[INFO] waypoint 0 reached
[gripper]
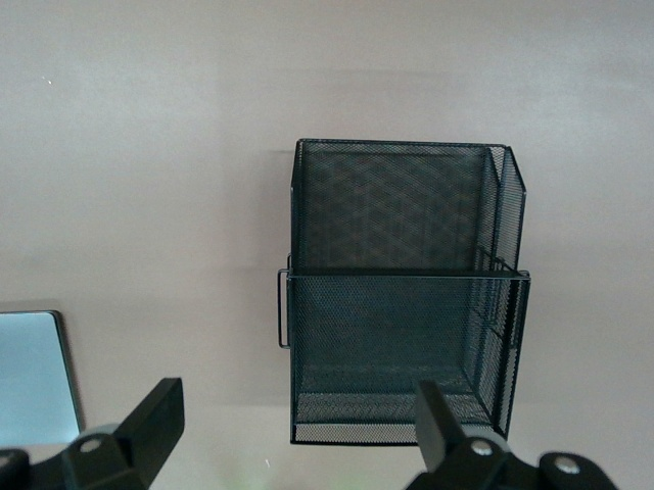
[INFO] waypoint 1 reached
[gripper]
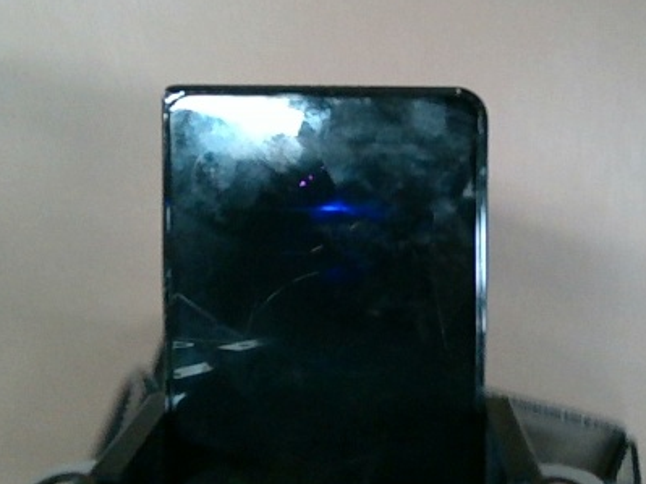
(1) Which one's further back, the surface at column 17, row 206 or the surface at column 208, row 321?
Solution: In terms of distance to the camera, between the surface at column 17, row 206 and the surface at column 208, row 321 the larger belongs to the surface at column 17, row 206.
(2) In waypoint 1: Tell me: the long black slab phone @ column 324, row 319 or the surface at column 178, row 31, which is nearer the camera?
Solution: Comparing how far the long black slab phone @ column 324, row 319 and the surface at column 178, row 31 are from the camera, the nearer is the long black slab phone @ column 324, row 319.
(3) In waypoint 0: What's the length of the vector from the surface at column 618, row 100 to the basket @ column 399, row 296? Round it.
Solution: The actual distance between the surface at column 618, row 100 and the basket @ column 399, row 296 is close to 38 centimeters.
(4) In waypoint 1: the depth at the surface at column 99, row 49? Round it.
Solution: The camera depth at the surface at column 99, row 49 is 27 centimeters.
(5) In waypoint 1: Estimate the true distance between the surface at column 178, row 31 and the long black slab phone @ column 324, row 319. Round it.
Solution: The long black slab phone @ column 324, row 319 lies at a distance from the surface at column 178, row 31 of about 18 centimeters.
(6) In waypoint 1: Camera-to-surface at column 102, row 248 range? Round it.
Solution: The surface at column 102, row 248 appears at a camera distance of 29 centimeters.
